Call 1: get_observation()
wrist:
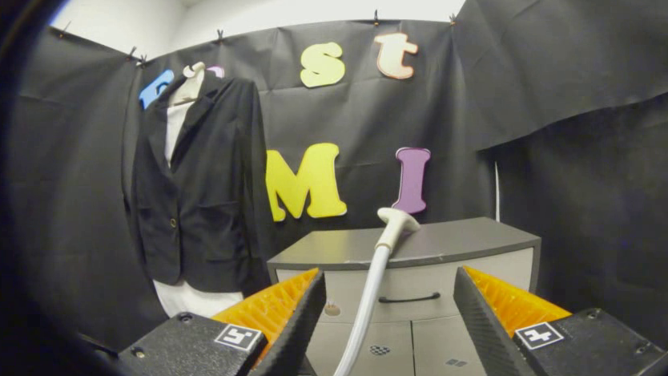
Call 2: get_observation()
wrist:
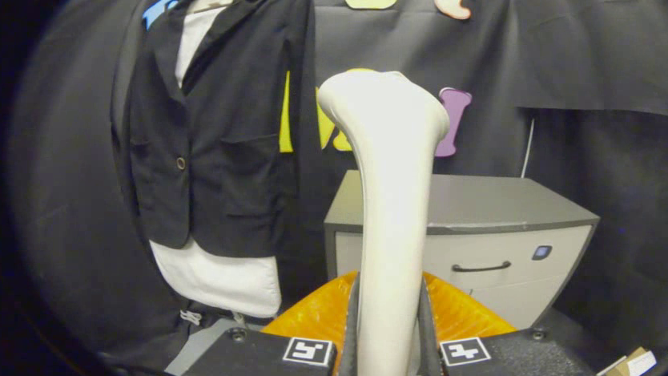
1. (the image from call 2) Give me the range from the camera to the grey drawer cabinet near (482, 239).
14.1 inches
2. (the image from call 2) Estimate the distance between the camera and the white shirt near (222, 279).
18.4 inches
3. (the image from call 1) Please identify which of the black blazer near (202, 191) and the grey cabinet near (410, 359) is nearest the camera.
the grey cabinet
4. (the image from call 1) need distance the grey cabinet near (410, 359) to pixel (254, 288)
15.9 inches
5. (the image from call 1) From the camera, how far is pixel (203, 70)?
25.4 inches
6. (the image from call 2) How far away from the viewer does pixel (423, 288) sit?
4.5 inches
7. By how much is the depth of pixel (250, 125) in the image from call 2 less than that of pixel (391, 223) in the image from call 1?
4.9 inches
